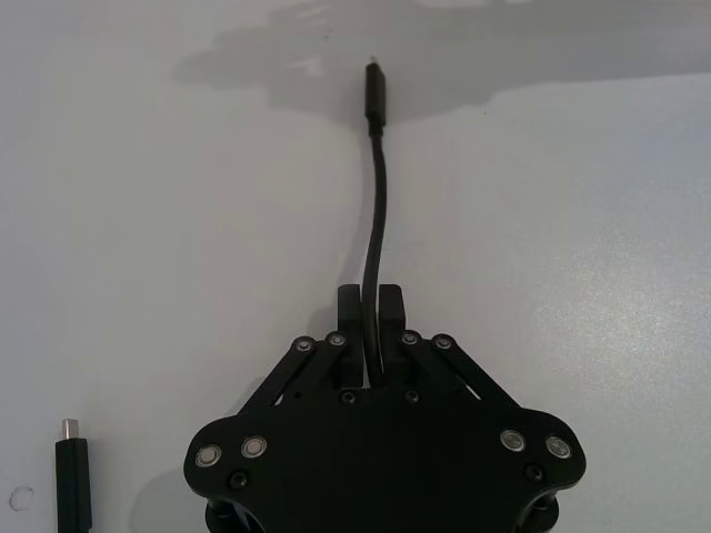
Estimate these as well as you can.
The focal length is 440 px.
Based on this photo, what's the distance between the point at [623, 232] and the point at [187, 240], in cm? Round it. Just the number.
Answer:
16
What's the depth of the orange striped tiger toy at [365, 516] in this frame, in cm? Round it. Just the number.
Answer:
not in this picture
